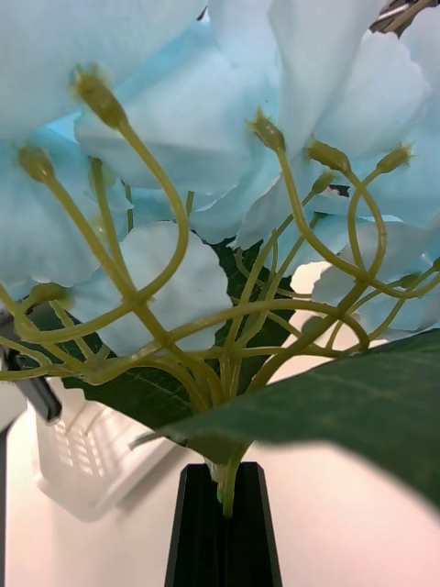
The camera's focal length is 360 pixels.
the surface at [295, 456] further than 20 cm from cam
yes

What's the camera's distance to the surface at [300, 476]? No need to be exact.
41 cm

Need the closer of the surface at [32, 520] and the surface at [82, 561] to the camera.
the surface at [82, 561]

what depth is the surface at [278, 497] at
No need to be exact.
41 cm

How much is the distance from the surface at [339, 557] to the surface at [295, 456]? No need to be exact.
11 cm

